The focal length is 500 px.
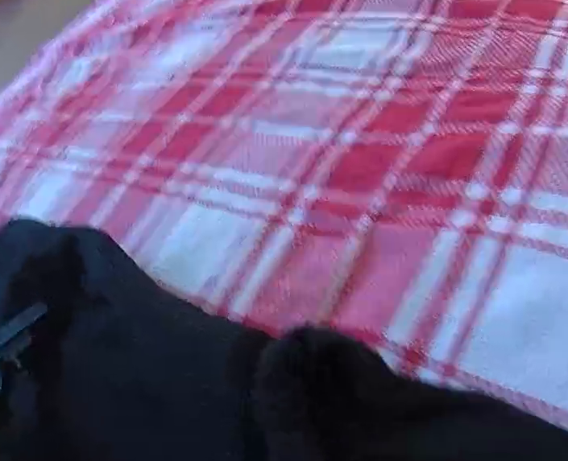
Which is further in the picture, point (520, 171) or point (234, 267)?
point (234, 267)

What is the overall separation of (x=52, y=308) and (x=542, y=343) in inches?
8.26

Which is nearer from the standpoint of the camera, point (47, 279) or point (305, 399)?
point (305, 399)

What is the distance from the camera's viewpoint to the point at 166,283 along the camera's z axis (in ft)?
0.705

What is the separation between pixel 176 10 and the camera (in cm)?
47.2

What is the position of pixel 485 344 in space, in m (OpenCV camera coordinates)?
(0.057, 0.030, 0.129)

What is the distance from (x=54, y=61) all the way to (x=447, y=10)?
477 millimetres

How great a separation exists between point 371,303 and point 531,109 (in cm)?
10.8

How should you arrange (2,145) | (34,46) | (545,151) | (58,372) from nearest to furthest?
1. (545,151)
2. (58,372)
3. (2,145)
4. (34,46)

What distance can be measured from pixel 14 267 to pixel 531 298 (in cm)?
24.1

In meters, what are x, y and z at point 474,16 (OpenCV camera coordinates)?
(0.110, -0.135, 0.266)

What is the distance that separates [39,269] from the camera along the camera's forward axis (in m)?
0.231

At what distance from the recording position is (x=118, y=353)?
187mm

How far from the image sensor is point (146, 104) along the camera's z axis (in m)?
0.343

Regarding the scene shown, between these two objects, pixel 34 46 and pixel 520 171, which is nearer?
pixel 520 171

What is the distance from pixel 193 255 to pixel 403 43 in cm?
17.1

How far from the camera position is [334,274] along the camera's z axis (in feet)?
0.584

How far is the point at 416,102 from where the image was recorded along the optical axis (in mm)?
228

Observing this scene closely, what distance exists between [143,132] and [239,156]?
97 mm

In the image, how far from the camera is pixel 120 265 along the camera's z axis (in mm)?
212

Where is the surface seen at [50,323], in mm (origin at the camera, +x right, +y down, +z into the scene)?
(-113, 40, 219)

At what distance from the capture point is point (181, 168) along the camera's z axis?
0.268 metres

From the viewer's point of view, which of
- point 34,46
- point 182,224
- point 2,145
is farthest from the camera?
point 34,46
